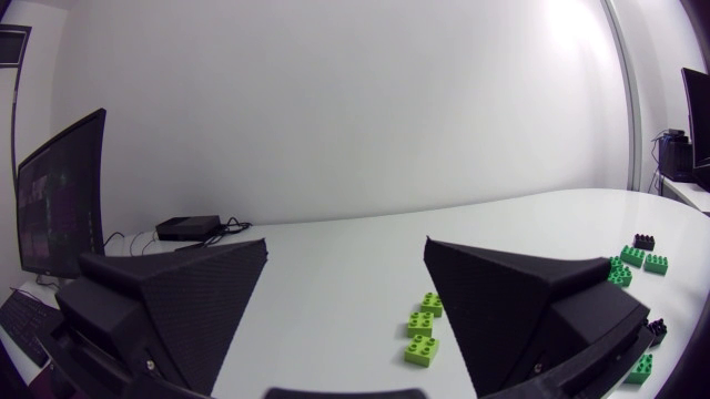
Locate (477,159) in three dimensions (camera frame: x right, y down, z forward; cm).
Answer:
(44.6, -7.2, 75.1)

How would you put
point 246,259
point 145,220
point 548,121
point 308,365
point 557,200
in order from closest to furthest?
point 246,259 < point 308,365 < point 557,200 < point 548,121 < point 145,220

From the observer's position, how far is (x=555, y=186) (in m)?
0.743

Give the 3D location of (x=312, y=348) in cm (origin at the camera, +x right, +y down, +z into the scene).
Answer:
(-4.0, 21.6, 27.1)

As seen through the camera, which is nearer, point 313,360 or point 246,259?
point 246,259

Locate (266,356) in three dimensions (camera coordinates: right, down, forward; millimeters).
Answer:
(-98, 226, 256)

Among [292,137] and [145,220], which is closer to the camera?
[292,137]

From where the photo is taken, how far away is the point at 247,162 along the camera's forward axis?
79.8 centimetres

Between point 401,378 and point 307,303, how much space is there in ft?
0.689

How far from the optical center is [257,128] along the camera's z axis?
77.5cm

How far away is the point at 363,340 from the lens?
279 mm

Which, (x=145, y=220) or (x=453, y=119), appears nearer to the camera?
(x=453, y=119)

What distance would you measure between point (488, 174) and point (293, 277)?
0.695 m

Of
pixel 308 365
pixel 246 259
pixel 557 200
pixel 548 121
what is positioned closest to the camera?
pixel 246 259

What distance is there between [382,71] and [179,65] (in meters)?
0.757

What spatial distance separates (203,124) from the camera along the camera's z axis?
2.557ft

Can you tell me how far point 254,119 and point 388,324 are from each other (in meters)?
0.705

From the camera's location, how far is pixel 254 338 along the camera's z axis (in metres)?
0.291

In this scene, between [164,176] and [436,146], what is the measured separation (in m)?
1.015

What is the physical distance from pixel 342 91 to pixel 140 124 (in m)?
0.859

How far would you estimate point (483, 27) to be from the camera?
663 millimetres

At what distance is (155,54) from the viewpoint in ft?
2.412

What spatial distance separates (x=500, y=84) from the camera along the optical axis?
69.8cm
